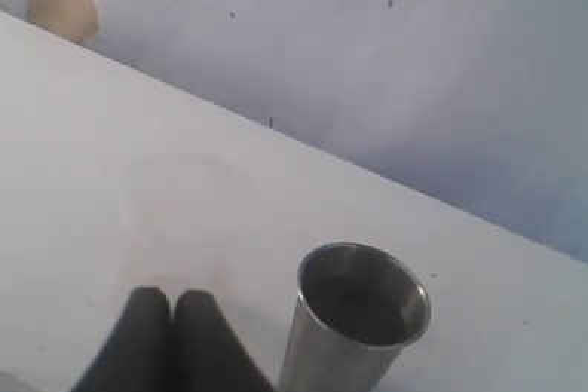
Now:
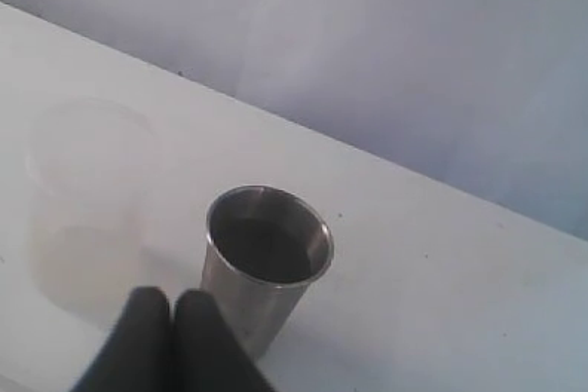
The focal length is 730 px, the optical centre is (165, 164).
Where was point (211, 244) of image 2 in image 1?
[302, 300]
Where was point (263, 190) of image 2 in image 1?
[356, 247]
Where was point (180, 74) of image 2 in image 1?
[271, 124]
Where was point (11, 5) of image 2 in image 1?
[108, 54]
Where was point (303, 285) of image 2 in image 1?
[397, 348]
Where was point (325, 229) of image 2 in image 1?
[422, 290]
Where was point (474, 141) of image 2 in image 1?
[584, 203]
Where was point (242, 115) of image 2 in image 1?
[334, 167]
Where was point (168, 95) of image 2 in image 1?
[259, 145]
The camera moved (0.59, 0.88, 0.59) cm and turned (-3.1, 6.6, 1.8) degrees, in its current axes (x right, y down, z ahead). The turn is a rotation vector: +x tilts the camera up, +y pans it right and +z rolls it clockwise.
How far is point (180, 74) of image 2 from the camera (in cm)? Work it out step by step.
Same point in image 1: (271, 124)
Lens distortion: small
Corrected for the turn = (271, 124) rotated by (3.1, -6.6, -1.8) degrees = (185, 83)
Shift in y = 83 - 74 = 9 px, too small to triangulate
Depth by eye ≈ 88.0 cm
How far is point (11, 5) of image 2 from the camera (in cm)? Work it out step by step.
Same point in image 1: (108, 54)
Lens distortion: small
Corrected for the turn = (108, 54) rotated by (3.1, -6.6, -1.8) degrees = (17, 14)
Shift in y = 14 - 5 = 9 px, too small to triangulate
Depth by eye ≈ 92.0 cm
